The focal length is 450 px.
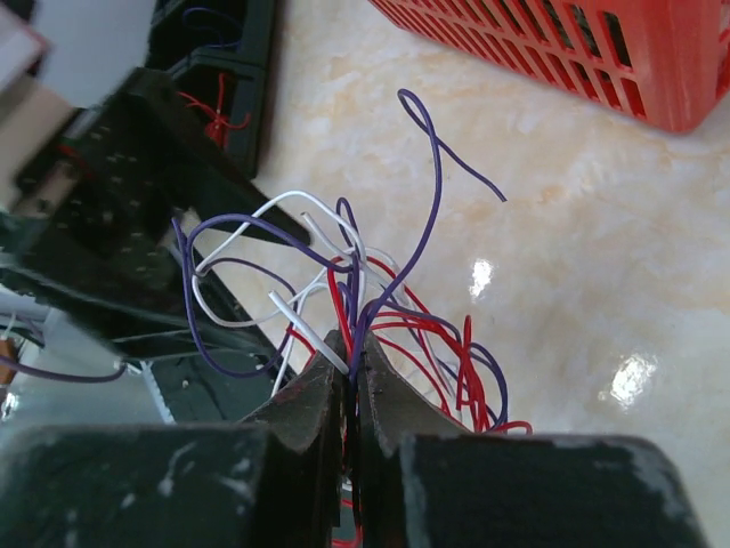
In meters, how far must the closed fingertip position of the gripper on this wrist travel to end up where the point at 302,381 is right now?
0.052

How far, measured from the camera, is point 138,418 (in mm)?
480

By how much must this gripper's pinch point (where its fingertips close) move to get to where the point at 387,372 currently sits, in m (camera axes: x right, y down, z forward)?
(0.009, 0.002, -0.045)

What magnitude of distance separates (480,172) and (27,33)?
0.247 meters

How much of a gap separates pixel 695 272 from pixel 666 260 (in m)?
0.013

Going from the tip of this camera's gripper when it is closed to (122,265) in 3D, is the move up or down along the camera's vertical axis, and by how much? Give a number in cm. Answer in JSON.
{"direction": "up", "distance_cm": 2.6}

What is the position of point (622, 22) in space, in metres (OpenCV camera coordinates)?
(0.092, -0.091, 0.157)

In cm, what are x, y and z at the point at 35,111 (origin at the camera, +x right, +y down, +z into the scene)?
(-13.9, -7.0, 18.6)

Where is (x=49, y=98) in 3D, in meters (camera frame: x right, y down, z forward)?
(-0.136, -0.077, 0.191)

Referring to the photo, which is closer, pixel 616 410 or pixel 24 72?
pixel 24 72

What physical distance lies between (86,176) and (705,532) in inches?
12.49

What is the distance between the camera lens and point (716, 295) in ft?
0.679

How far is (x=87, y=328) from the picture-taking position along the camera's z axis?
21.3 cm

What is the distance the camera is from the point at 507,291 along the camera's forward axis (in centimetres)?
27.1

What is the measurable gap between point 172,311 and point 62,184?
0.240 feet

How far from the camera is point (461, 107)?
32.7 centimetres

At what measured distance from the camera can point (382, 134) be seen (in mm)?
371

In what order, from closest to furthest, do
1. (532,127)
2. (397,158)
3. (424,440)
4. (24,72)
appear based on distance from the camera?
(424,440), (24,72), (532,127), (397,158)

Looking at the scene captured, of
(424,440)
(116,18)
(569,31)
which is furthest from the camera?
(116,18)

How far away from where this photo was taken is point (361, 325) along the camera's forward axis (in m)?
0.131

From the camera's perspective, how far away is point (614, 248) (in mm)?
240

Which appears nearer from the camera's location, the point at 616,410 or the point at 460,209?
the point at 616,410

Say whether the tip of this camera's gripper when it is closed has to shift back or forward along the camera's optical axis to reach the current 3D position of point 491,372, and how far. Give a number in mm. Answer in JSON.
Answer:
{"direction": "forward", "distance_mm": 114}

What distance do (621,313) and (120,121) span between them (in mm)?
268

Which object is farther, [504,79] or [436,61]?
[436,61]

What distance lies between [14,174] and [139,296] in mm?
69

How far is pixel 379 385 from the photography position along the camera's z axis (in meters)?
0.095
